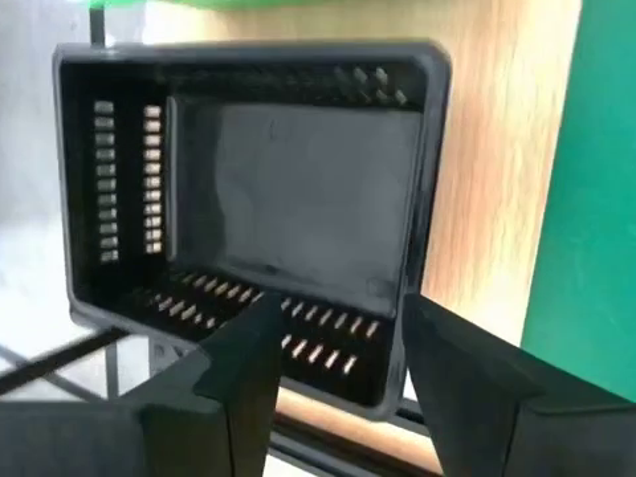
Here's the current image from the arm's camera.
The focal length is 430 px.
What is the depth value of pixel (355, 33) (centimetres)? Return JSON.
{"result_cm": 17.5}

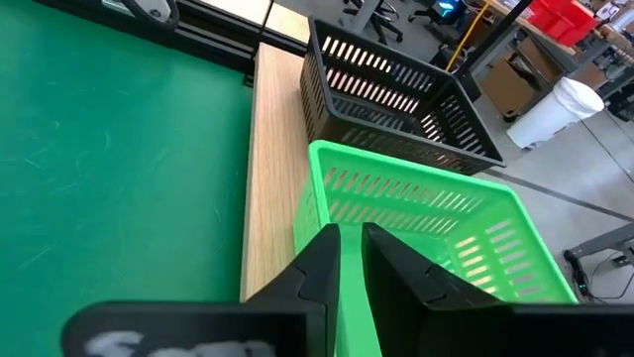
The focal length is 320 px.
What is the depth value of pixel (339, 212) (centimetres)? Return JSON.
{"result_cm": 19.5}

